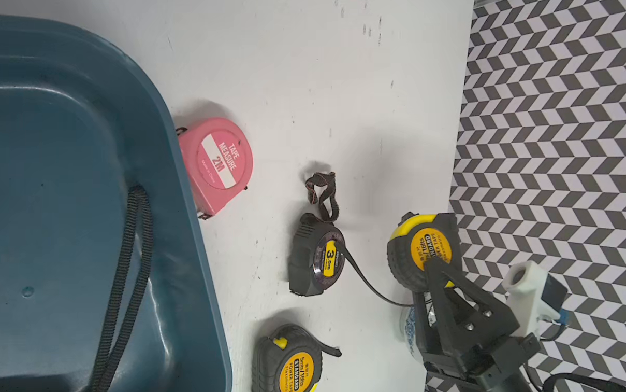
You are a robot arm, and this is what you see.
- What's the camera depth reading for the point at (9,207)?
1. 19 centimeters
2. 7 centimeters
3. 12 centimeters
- 1.
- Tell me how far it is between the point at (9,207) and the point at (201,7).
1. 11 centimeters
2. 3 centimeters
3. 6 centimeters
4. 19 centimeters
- 4.
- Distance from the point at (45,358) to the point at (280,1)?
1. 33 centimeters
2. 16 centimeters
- 1.
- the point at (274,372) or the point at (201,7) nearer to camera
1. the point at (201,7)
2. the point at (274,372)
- 1.
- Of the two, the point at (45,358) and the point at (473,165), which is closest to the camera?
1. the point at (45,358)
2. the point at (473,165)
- 1.
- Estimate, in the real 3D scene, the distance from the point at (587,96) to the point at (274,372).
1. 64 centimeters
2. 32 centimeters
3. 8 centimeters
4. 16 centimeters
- 1.
